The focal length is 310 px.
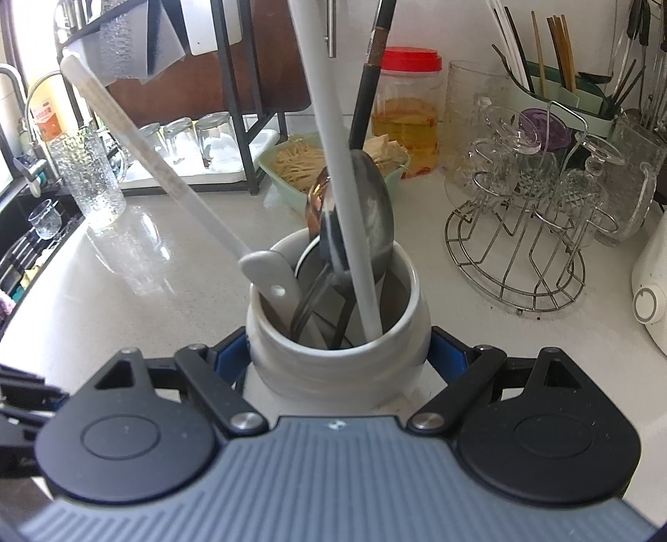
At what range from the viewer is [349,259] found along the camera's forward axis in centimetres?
8.3

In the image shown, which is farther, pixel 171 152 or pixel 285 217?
pixel 171 152

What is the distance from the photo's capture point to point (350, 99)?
0.439 meters

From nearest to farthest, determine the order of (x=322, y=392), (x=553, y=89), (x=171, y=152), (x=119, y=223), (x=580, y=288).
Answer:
(x=322, y=392) → (x=580, y=288) → (x=553, y=89) → (x=119, y=223) → (x=171, y=152)

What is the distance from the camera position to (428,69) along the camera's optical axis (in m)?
0.307

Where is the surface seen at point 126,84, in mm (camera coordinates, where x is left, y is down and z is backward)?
(349, -282, -357)

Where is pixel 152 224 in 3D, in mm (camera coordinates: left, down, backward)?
(252, -42, -361)

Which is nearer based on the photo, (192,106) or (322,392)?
(322,392)

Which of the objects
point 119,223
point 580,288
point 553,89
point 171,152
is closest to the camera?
point 580,288

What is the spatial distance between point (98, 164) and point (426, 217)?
0.452 m

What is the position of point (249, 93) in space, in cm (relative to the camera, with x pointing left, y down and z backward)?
(12.1, -22.2, -36.5)

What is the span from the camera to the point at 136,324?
0.251 metres

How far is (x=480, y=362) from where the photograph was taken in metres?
0.078

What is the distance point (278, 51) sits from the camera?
33.2cm

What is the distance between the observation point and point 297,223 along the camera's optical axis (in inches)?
13.45

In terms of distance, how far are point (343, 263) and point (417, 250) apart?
0.221m

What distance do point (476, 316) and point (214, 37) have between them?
0.384 meters

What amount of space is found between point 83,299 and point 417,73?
1.579ft

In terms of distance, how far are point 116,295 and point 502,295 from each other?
15.76 inches

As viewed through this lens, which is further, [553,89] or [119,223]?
[119,223]

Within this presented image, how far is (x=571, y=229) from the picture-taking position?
0.270m

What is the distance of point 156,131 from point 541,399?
54.8 cm

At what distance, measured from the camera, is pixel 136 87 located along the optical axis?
1.198ft
